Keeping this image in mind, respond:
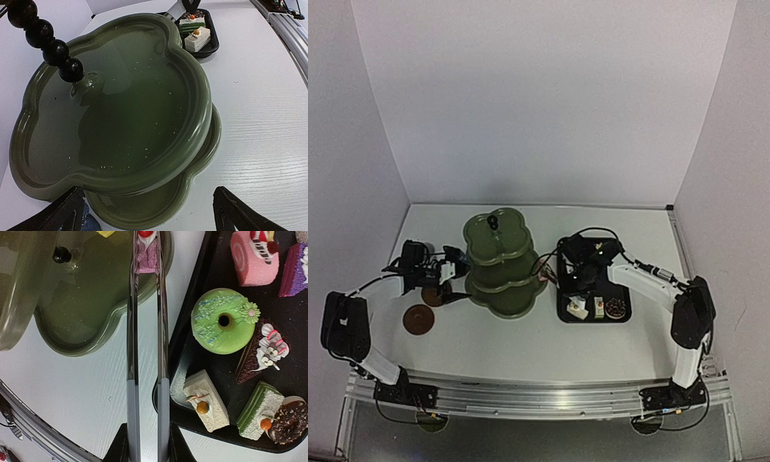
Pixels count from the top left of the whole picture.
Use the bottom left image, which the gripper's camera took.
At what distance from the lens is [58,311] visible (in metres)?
0.225

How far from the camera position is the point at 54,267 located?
0.215 metres

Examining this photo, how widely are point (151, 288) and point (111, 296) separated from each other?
0.178ft

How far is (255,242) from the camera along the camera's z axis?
0.334 ft

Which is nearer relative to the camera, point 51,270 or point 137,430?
point 137,430

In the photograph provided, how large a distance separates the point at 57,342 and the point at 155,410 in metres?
0.177

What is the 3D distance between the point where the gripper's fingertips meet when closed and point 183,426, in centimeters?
10.7

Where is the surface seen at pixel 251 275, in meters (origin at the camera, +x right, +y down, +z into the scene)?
(0.095, -0.067, 0.126)

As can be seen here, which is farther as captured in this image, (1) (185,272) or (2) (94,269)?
(2) (94,269)

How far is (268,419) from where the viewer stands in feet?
0.445

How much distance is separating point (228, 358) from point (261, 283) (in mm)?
92

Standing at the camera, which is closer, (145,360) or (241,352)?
(241,352)

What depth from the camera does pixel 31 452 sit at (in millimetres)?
355

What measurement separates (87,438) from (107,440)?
50 millimetres

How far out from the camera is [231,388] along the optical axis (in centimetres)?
18.3

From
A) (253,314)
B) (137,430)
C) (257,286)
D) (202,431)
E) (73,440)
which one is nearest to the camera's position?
(137,430)

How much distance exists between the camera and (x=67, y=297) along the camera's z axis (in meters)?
0.218

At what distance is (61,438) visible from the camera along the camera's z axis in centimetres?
29.4

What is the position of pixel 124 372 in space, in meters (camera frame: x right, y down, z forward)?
(-0.035, 0.034, 0.218)

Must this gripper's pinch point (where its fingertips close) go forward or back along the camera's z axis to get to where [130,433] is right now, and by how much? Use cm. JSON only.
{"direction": "back", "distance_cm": 2.4}

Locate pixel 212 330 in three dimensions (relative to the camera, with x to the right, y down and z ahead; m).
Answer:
(0.059, -0.015, 0.148)

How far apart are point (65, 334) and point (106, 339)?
0.075 meters

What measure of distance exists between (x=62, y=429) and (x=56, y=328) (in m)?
0.216

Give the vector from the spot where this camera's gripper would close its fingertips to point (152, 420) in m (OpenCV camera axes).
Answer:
(0.003, 0.053, 0.128)

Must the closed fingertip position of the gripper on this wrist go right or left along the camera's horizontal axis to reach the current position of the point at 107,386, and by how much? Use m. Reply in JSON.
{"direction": "left", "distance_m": 0.061}

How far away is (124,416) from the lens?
0.233 metres

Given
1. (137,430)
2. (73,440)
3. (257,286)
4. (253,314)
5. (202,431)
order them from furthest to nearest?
(73,440)
(202,431)
(257,286)
(253,314)
(137,430)
